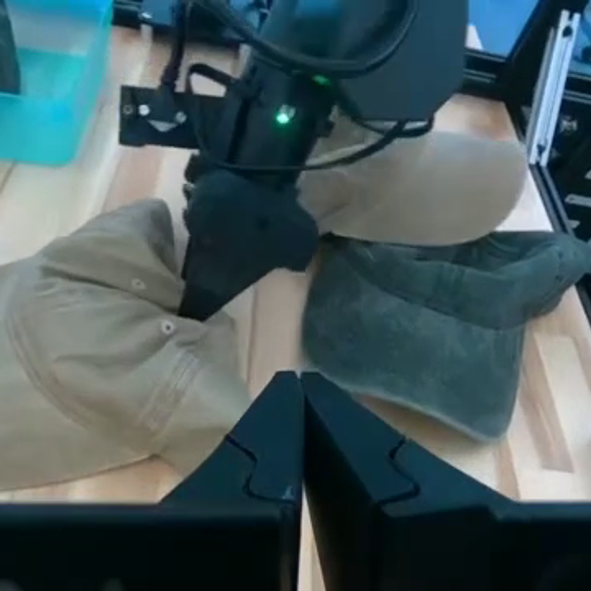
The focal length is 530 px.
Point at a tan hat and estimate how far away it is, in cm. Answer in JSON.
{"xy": [43, 376], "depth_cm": 27.8}
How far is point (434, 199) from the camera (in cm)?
39.5
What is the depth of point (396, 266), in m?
0.369
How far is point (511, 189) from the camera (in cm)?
39.4
